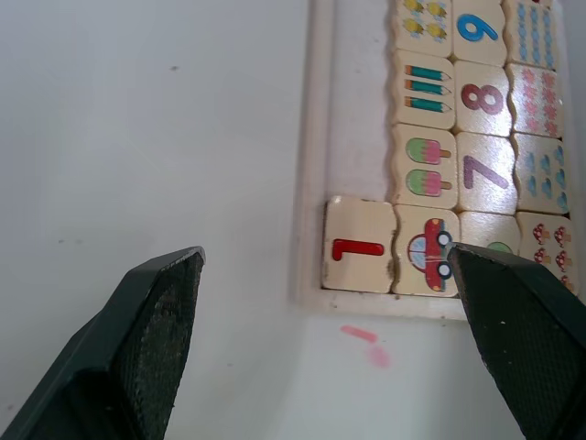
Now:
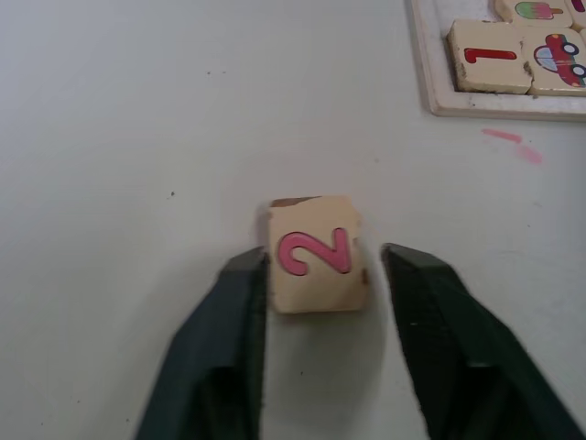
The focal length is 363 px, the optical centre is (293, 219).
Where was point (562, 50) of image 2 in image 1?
[436, 242]
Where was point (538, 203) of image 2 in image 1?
[370, 418]
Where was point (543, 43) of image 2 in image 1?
[421, 231]
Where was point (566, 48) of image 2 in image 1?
[441, 238]
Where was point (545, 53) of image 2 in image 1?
[419, 245]
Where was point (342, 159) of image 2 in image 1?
[193, 371]
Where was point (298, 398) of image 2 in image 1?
out of view
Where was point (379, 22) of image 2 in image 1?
[262, 179]
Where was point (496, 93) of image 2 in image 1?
[360, 291]
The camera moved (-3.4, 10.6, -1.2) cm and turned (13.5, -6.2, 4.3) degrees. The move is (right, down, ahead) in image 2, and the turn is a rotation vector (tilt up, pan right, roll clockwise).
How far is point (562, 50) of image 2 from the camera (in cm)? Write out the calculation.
Match in image 1: (436, 242)
Lens distortion: small
Without the rotation = (436, 242) rotated by (-13.5, 6.2, -4.3) degrees = (496, 321)
Shift in y = 321 - 50 = 271 px
Pixels from centre = 321 - 219 = 102 px
Depth = (focal length × move down - pixels from centre × move ahead) / shift = (363 × 10.6 - 102 × (-1.2)) / 271 = (3847.8 - (-122.4)) / 271 = 3970.2 / 271 = 14.7 cm
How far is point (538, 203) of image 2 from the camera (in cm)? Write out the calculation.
Match in image 1: (370, 418)
Lens distortion: small
Without the rotation = (370, 418) rotated by (-13.5, 6.2, -4.3) degrees = (453, 549)
Shift in y = 549 - 203 = 346 px
Pixels from centre = 549 - 219 = 330 px
Depth = (focal length × move down - pixels from centre × move ahead) / shift = (363 × 10.6 - 330 × (-1.2)) / 346 = (3847.8 - (-396)) / 346 = 4243.8 / 346 = 12.3 cm
